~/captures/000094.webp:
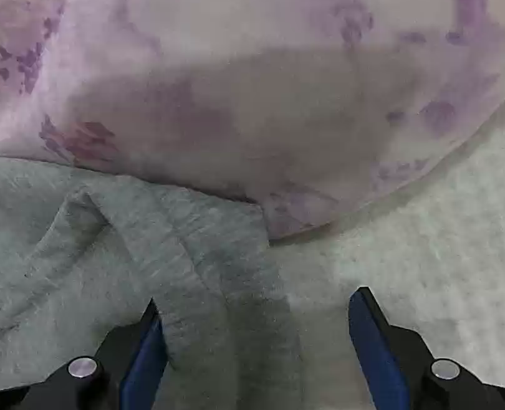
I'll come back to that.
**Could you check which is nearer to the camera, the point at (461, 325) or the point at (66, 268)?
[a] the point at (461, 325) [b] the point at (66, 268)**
[a] the point at (461, 325)

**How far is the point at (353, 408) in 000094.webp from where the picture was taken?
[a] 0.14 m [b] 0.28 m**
[a] 0.14 m

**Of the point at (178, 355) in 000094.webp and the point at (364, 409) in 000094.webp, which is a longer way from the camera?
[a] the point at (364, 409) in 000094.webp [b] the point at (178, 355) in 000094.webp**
[a] the point at (364, 409) in 000094.webp

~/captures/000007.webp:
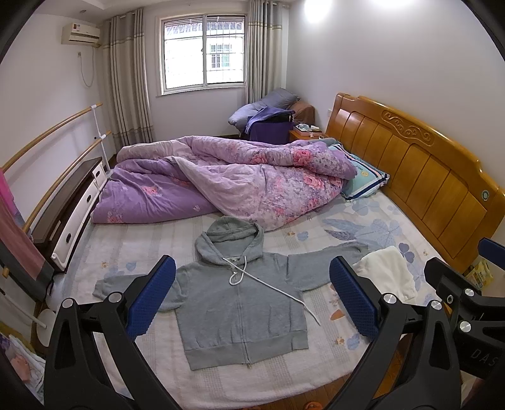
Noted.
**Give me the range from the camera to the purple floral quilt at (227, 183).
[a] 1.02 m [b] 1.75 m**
[a] 1.02 m

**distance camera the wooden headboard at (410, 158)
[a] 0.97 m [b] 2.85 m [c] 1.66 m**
[a] 0.97 m

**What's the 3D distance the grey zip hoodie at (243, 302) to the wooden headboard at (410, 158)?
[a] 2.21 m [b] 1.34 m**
[b] 1.34 m

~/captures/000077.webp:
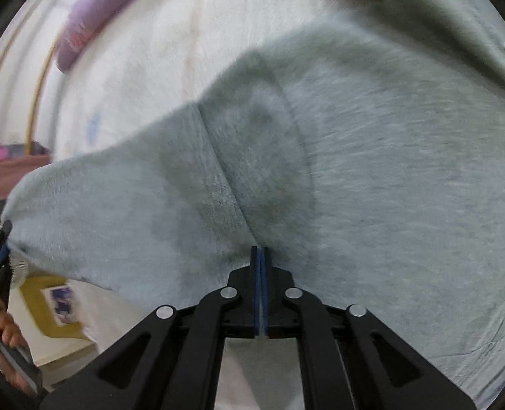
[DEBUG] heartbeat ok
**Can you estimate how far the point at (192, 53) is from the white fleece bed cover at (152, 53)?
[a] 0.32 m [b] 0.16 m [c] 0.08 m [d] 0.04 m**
[c] 0.08 m

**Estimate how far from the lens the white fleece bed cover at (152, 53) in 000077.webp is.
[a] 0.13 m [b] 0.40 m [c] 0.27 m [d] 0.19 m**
[d] 0.19 m

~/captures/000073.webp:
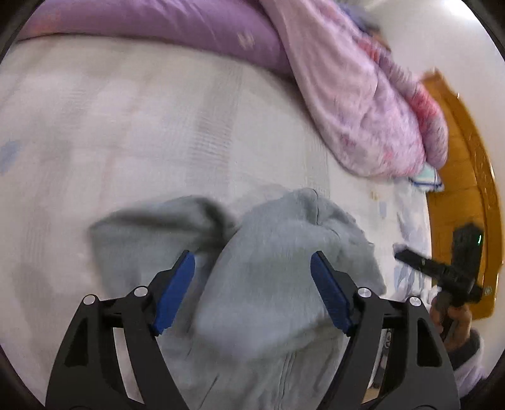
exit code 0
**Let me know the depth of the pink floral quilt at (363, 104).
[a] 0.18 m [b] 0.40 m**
[b] 0.40 m

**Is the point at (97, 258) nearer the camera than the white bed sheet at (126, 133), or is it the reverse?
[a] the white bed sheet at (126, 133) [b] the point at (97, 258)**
[b] the point at (97, 258)

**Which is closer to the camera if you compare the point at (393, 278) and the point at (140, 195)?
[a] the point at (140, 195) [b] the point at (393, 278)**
[a] the point at (140, 195)

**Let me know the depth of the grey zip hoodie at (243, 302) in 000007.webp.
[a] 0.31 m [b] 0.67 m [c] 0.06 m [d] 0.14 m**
[b] 0.67 m

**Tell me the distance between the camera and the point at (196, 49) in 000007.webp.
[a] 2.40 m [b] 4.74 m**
[a] 2.40 m

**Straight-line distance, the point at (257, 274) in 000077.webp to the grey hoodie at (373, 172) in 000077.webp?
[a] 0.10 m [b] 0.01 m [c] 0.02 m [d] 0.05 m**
[a] 0.10 m

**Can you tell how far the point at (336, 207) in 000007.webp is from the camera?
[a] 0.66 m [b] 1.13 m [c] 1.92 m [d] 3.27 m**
[b] 1.13 m

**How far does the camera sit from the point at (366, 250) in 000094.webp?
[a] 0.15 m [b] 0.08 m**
[a] 0.15 m

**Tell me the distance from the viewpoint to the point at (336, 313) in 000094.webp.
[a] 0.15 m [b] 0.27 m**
[a] 0.15 m

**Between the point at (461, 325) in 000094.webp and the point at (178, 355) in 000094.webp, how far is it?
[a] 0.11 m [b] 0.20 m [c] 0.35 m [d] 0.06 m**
[a] 0.11 m

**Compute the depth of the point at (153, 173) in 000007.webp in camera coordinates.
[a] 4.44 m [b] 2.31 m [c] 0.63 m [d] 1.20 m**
[d] 1.20 m

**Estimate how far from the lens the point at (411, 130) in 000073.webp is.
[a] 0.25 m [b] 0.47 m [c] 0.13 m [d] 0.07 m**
[b] 0.47 m

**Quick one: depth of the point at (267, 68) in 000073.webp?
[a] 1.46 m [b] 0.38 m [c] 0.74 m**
[b] 0.38 m

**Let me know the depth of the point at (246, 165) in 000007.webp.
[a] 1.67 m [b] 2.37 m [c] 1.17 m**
[c] 1.17 m

